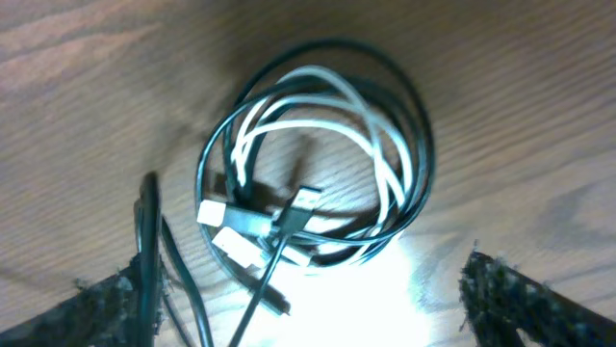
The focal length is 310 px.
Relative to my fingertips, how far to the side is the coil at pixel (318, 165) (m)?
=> 0.007 m right
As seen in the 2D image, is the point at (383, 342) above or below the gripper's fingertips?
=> below
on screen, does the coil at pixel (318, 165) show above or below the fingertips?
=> above
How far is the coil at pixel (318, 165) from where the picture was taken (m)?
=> ~0.182 m
